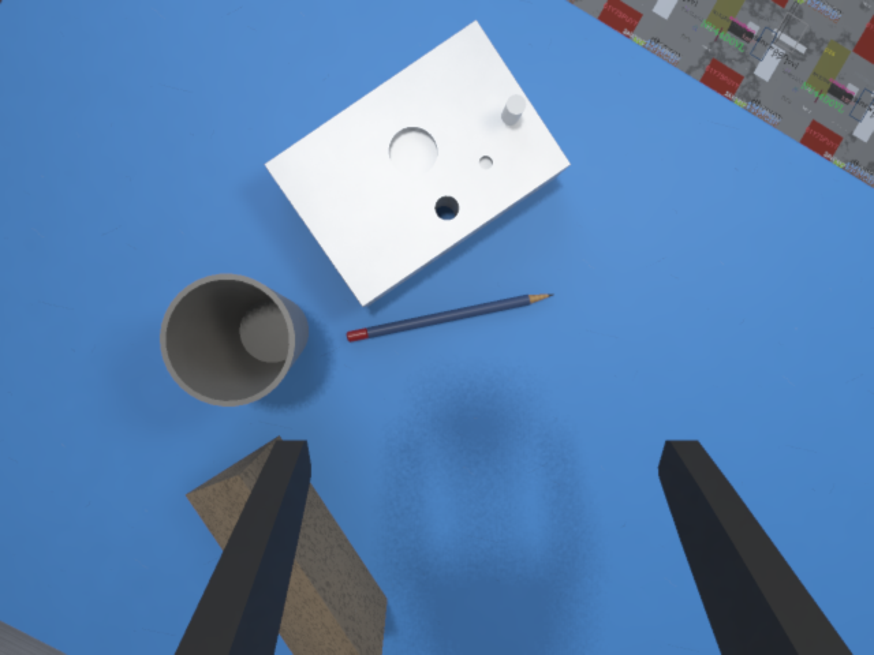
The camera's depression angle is 87 deg.
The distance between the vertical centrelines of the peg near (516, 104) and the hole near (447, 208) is 6.9 cm.
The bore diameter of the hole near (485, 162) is 0.9 cm.
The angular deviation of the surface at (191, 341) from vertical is 7 deg.
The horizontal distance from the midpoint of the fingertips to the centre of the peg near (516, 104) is 15.9 cm.
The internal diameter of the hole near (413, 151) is 3.1 cm.
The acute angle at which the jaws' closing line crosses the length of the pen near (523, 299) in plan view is 12 deg.
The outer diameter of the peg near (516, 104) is 1.2 cm.
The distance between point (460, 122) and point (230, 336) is 20.2 cm.
